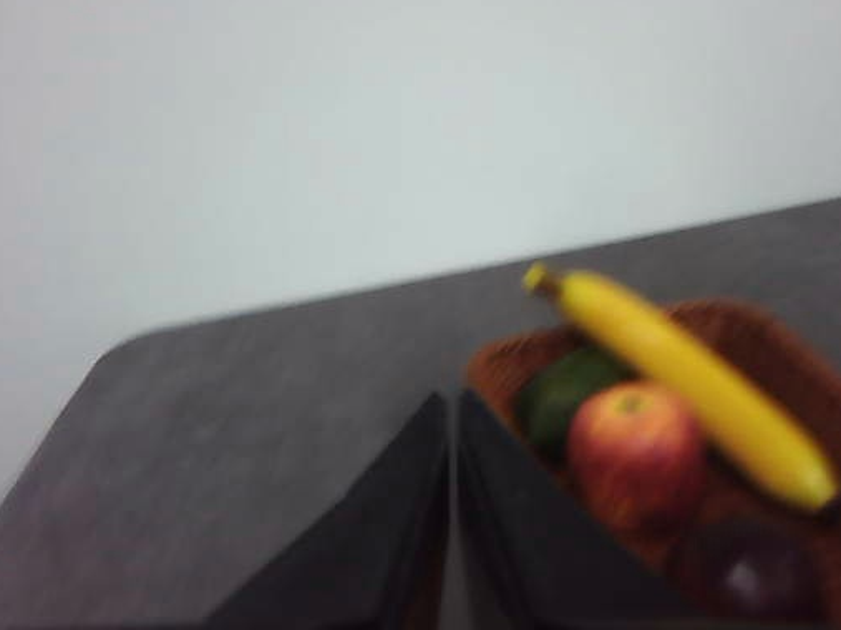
<question>What's the actual width across the apple near (634, 440)?
A. 10.4 cm B. 6.5 cm</question>
<answer>B</answer>
<question>How far off is the green fruit near (546, 405) from the apple near (634, 440)?
A. 2.3 cm B. 1.3 cm C. 4.1 cm D. 7.3 cm</question>
<answer>D</answer>
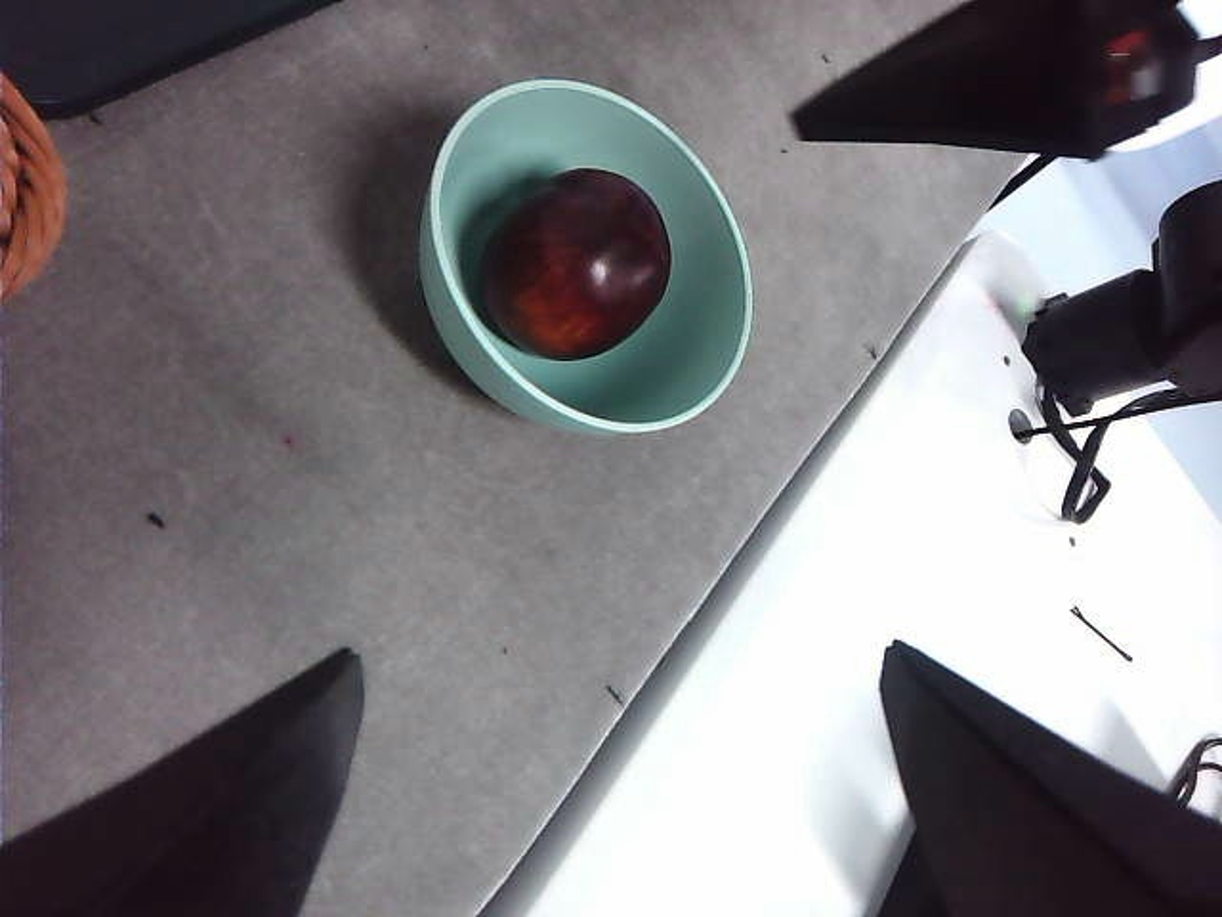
<question>How far off is the basket near (31, 170) from the apple near (575, 276)?
A. 8.6 cm B. 14.6 cm</question>
<answer>B</answer>
